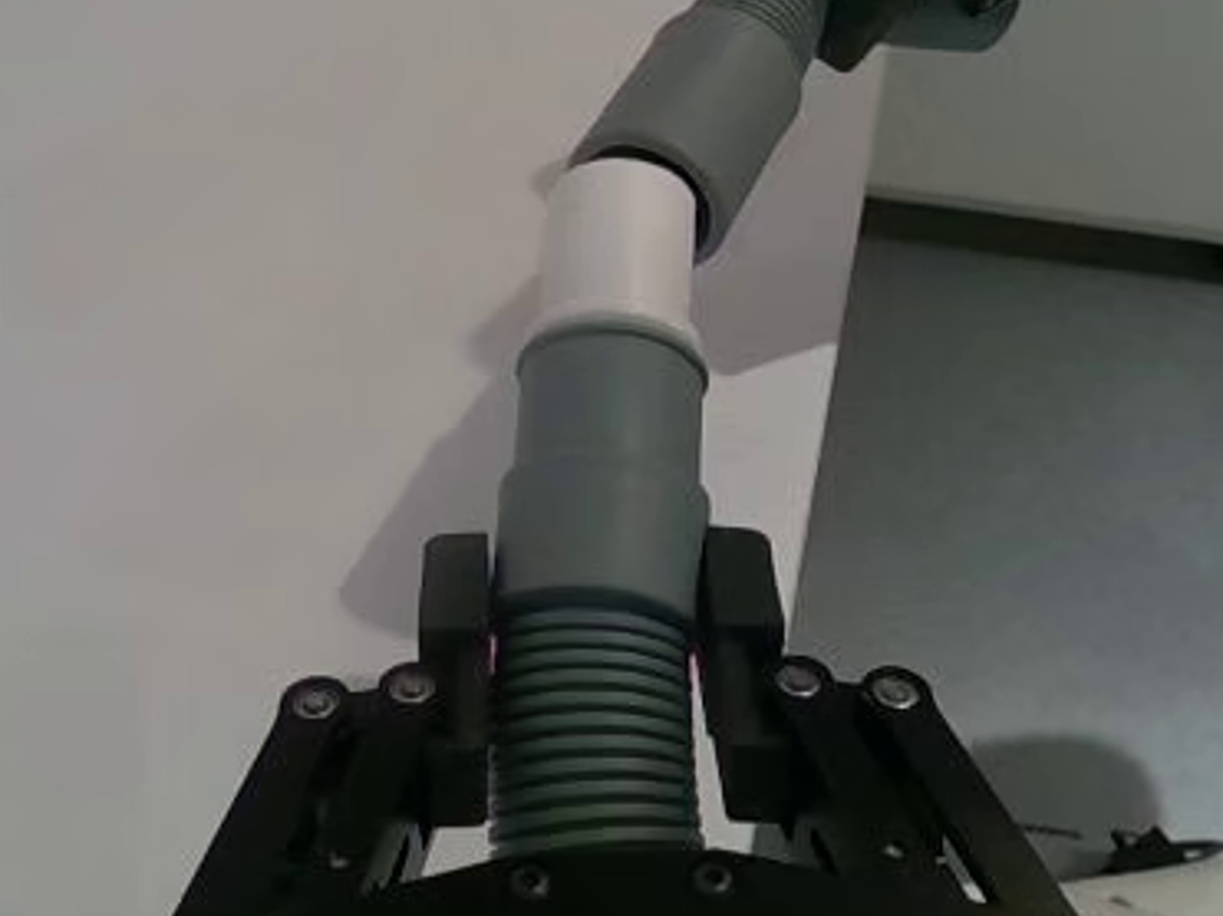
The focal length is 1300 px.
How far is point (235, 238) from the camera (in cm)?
33.7
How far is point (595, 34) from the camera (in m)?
0.358
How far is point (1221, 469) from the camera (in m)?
1.141
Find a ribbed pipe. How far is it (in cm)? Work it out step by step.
Position in the image: (591, 700)
Edges: (496, 733), (690, 722)
Apparent span = sqrt((690 - 496)^2 + (733 - 722)^2) = 194 px
Actual span: about 2.4 cm
Distance = focal length * actual span / apparent span = 1300 * 2.4 / 194 = 16.1 cm
